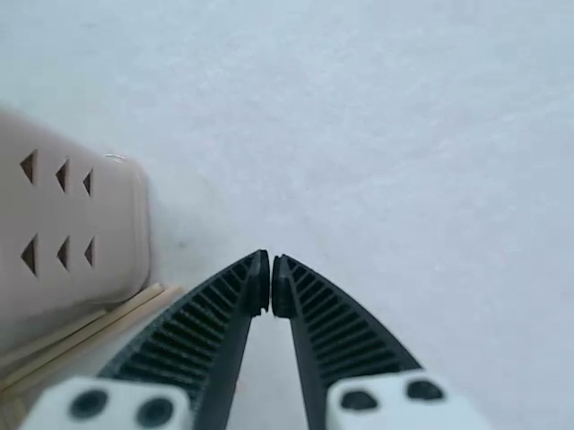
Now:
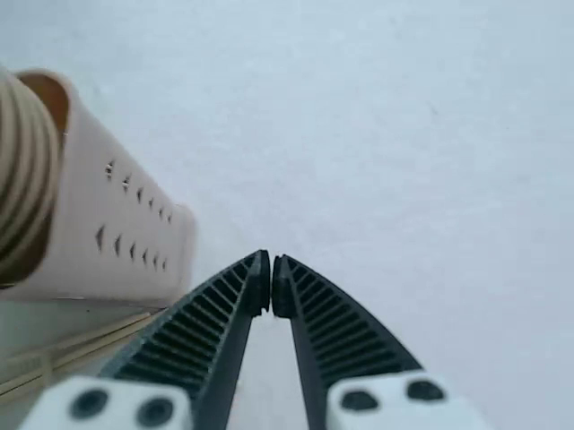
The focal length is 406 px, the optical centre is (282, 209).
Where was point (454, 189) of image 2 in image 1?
[520, 79]
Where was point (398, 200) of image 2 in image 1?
[436, 107]
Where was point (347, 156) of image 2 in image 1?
[354, 48]
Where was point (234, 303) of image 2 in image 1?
on the gripper
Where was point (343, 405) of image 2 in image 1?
on the gripper
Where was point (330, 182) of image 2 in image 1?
[332, 93]
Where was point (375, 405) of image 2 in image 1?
on the gripper
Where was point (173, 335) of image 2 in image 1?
on the gripper
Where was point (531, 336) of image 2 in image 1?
out of view
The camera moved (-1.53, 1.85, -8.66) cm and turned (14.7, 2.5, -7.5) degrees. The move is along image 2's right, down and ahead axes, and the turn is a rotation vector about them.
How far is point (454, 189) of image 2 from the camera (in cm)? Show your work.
In image 1: (520, 79)
Lens distortion: small
Without the rotation = (520, 79) rotated by (-14.7, -2.5, 7.5) degrees = (496, 217)
Shift in x = 496 - 454 = 42 px
Pixels from centre = 496 - 282 = 214 px
Depth = (focal length × move right - pixels from centre × move ahead) / shift = (406 × (-1.53) - 214 × (-8.66)) / 42 = (-621.18 - (-1853.24)) / 42 = 1232.06 / 42 = 29.3 cm
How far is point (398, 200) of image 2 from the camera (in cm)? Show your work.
In image 1: (436, 107)
Lens distortion: small
Without the rotation = (436, 107) rotated by (-14.7, -2.5, 7.5) degrees = (417, 233)
Shift in y = 233 - 200 = 33 px
Pixels from centre = 233 - 209 = 24 px
Depth = (focal length × move down - pixels from centre × move ahead) / shift = (406 × 1.85 - 24 × (-8.66)) / 33 = (751.1 - (-207.84)) / 33 = 958.94 / 33 = 29.1 cm
